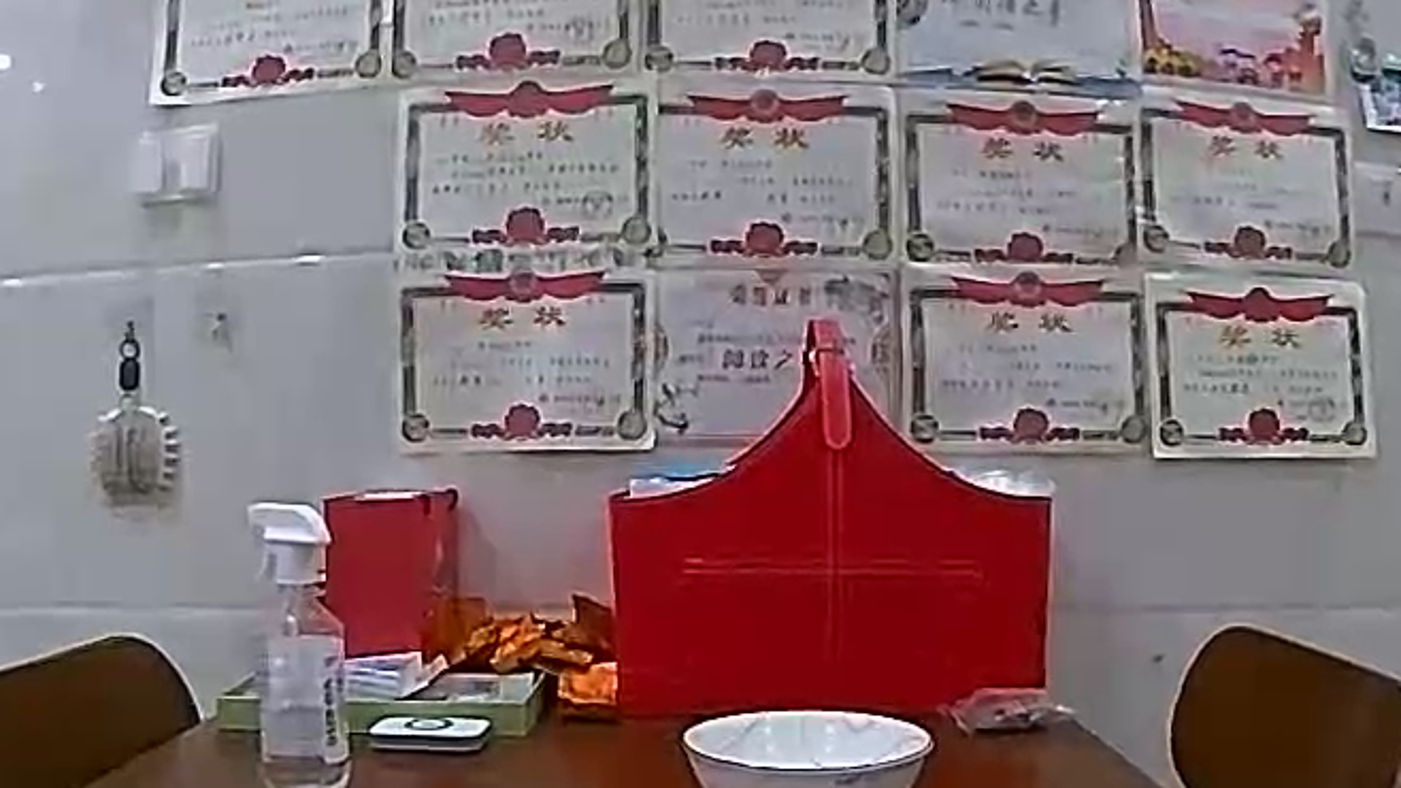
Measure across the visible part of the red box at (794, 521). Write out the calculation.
Actual size ~ 41.0 cm
Edges: (607, 523), (1050, 519)
Size in the image = sqrt((1050 - 607)**2 + (523 - 519)**2) = 443 px
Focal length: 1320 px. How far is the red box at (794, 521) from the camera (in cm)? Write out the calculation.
Depth = focal length * actual size / size in the image = 1320 * 41.0 / 443 = 122.2 cm
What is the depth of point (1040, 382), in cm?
136.9
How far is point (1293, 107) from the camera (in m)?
1.320
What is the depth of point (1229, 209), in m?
1.338
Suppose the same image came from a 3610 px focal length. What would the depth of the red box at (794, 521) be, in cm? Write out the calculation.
Depth = focal length * actual size / size in the image = 3610 * 41.0 / 443 = 334.1 cm
